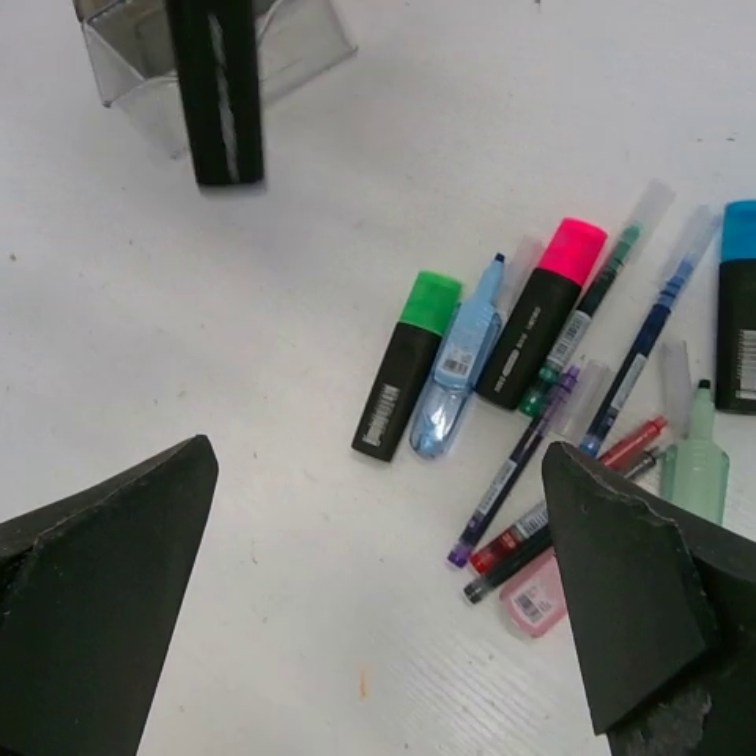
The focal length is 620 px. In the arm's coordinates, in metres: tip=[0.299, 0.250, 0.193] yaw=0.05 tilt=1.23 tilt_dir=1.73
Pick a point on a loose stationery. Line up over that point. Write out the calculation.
Loose stationery: at (561, 355)
Where the gripper would land: (491, 529)
Gap right in the image ≈ 0.040 m
Gap up in the image ≈ 0.084 m
Image right, in the arm's axes = (cos(yaw), sin(yaw)) = (cos(0.05), sin(0.05)) = (0.999, 0.050)
Image up, in the arm's axes = (-sin(yaw), cos(yaw)) = (-0.050, 0.999)
Move = gap right × image right + gap up × image up = 0.040 × (0.999, 0.050) + 0.084 × (-0.050, 0.999) = (0.036, 0.086) m
Goal = tip + move = (0.299, 0.250) + (0.036, 0.086) = (0.335, 0.336) m
Length of the move = √(0.036² + 0.086²) = 0.093 m
Lined up already (within 0.02 m)? 0.093 ≥ 0.02, so no
